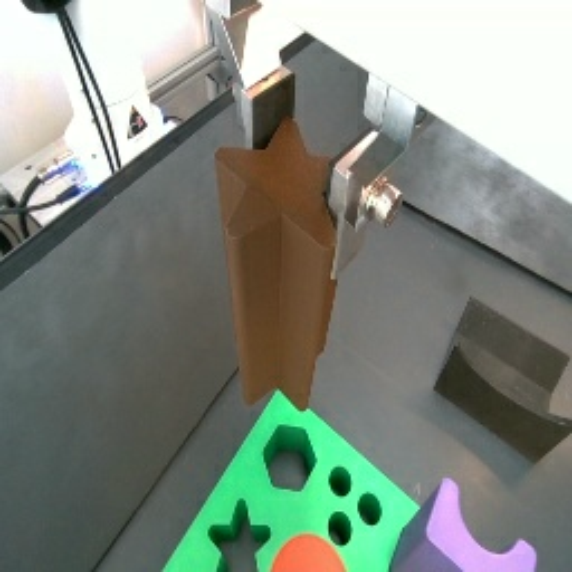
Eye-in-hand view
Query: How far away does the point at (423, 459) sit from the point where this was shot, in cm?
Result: 39.3 centimeters.
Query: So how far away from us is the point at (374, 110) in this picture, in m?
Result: 0.107 meters.
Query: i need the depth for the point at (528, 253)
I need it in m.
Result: 0.519 meters.
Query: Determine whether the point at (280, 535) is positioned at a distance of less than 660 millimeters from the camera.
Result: Yep.
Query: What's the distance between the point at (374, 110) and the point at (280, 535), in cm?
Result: 29.1 centimeters.
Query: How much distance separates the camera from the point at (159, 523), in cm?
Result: 36.2 centimeters.
